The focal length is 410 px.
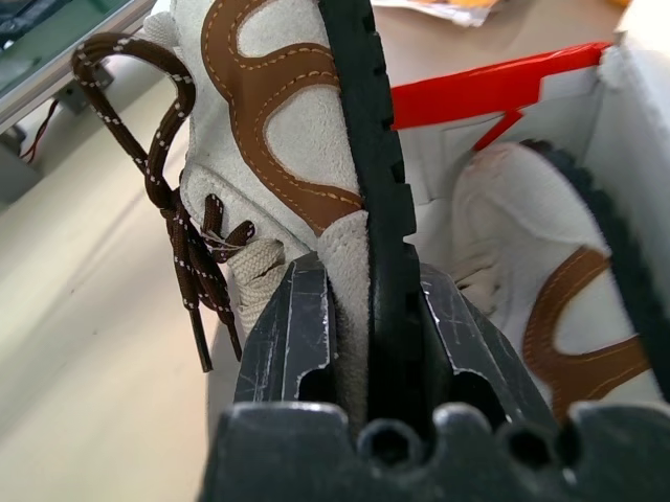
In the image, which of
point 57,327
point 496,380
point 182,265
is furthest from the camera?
point 57,327

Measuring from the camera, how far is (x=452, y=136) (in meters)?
0.18

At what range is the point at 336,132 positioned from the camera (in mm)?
91

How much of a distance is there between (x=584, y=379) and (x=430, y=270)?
0.07 m

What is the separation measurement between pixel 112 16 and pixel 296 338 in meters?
0.41

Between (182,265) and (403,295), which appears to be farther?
(182,265)

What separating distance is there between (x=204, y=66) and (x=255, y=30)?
17mm

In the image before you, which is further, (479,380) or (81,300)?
(81,300)

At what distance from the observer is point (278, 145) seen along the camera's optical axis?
10.0cm

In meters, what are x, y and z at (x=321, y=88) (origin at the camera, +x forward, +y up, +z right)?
(0.093, 0.037, -0.002)

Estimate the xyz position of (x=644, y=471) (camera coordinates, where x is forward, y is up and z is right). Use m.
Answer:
(0.050, -0.027, 0.038)

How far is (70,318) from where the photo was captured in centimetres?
27.9

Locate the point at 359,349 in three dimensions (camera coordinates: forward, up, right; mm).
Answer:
(77, -18, 5)

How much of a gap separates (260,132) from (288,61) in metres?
0.02

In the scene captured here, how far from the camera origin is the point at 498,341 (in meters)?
0.07

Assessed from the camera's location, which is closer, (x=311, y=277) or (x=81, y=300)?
(x=311, y=277)

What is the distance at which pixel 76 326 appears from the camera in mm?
273

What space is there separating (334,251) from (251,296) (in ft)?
0.14

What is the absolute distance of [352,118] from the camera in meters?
0.09

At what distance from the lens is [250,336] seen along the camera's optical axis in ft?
0.23

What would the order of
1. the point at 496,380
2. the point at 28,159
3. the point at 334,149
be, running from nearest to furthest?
the point at 496,380 → the point at 334,149 → the point at 28,159

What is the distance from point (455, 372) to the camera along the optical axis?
6.2 centimetres

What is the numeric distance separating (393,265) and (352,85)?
0.04 m
